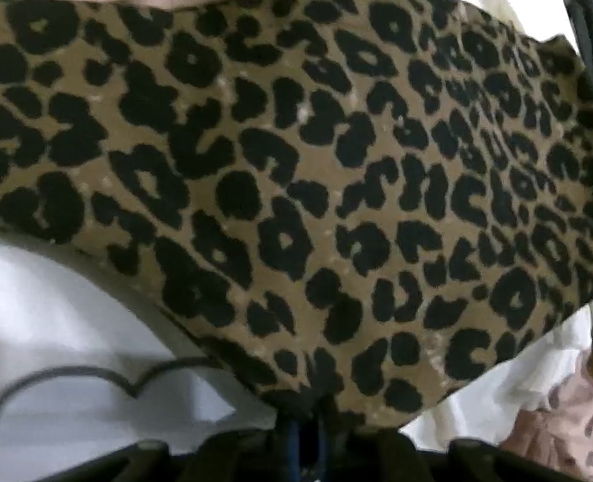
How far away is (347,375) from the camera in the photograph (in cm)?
16.7

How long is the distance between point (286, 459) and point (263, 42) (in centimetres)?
14.5

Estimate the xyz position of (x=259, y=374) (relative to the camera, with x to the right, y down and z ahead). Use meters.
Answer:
(-0.012, 0.041, 0.142)

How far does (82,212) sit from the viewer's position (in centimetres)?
12.8

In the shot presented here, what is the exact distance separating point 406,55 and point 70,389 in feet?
0.619

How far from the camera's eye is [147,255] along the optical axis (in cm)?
13.5

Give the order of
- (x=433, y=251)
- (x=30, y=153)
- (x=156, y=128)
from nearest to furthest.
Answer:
(x=30, y=153)
(x=156, y=128)
(x=433, y=251)

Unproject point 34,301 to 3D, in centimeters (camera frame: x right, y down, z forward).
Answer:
(-8.5, 1.7, 13.4)

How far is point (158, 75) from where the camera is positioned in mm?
156

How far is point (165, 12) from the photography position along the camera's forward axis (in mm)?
158

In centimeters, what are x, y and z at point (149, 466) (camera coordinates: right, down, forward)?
(-2.9, 4.3, 8.1)

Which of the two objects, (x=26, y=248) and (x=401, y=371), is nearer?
(x=26, y=248)

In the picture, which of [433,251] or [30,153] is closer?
[30,153]

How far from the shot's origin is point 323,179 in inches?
6.69

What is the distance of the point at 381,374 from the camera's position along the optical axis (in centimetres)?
17.5

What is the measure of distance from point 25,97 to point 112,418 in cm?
11.0

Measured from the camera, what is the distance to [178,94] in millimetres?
159

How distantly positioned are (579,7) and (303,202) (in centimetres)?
46.2

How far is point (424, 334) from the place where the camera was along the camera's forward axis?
188mm

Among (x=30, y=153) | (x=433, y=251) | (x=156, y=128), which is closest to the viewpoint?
(x=30, y=153)

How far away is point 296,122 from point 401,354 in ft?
0.323

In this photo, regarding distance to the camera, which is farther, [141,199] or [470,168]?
[470,168]

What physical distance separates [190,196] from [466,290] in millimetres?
129
